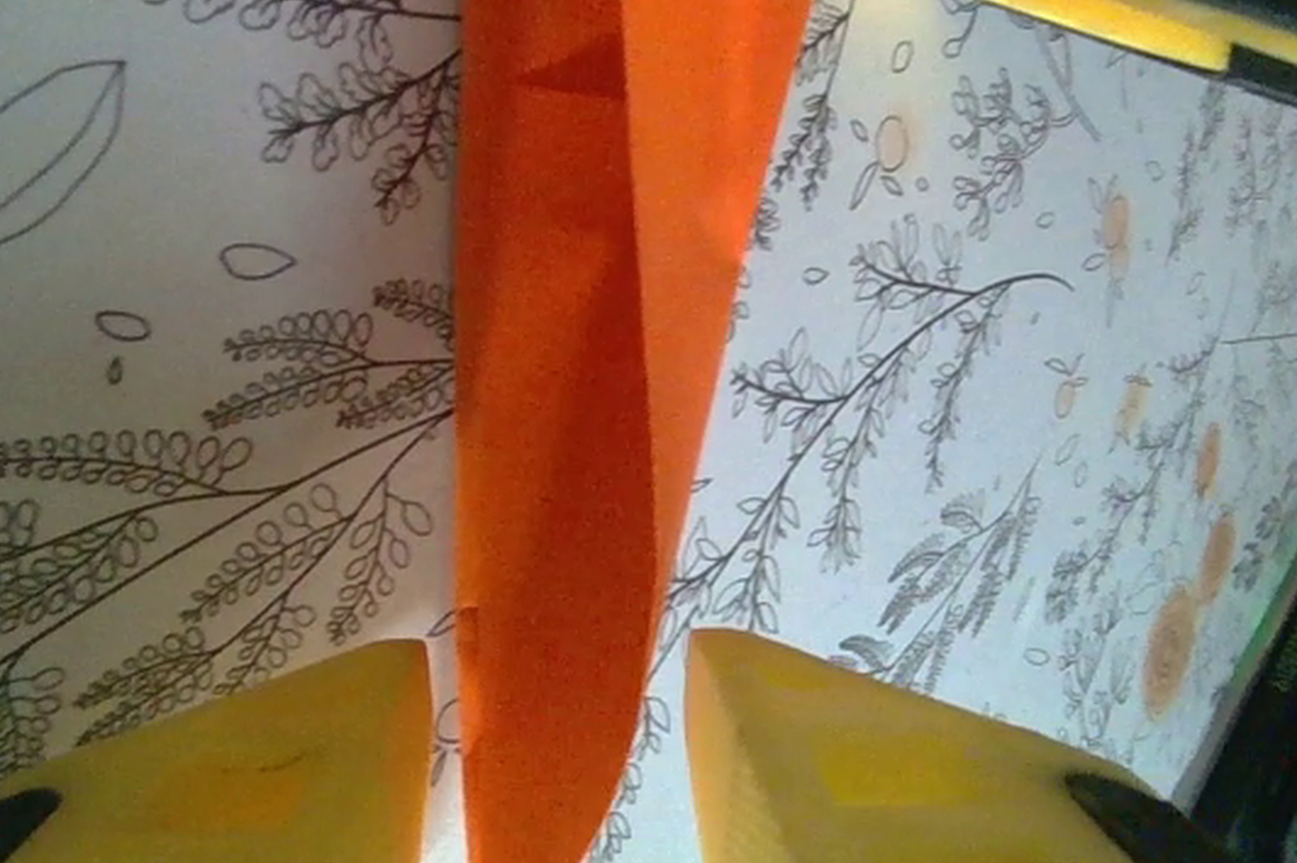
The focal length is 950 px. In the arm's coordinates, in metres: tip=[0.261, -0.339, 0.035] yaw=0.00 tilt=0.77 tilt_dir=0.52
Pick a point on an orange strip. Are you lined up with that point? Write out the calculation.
Orange strip: at (613, 159)
Going straight down, the gripper lands at: (494, 645)
Gap right in the image ≈ 0.010 m
Gap up in the image ≈ 0.052 m
Image right, in the arm's axes = (cos(yaw), sin(yaw)) = (cos(0.00), sin(0.00)) = (1.000, 0.000)
Image up, in the arm's axes = (-sin(yaw), cos(yaw)) = (0.000, 1.000)
Move = gap right * image right + gap up * image up = 0.010 * (1.000, 0.000) + 0.052 * (0.000, 1.000) = (0.010, 0.052) m
Target = tip + move = (0.261, -0.339) + (0.010, 0.052) = (0.271, -0.287) m
Length of the move = sqrt(0.010^2 + 0.052^2) = 0.053 m
Lined up (within 0.02 m)? 0.053 >= 0.02, so no
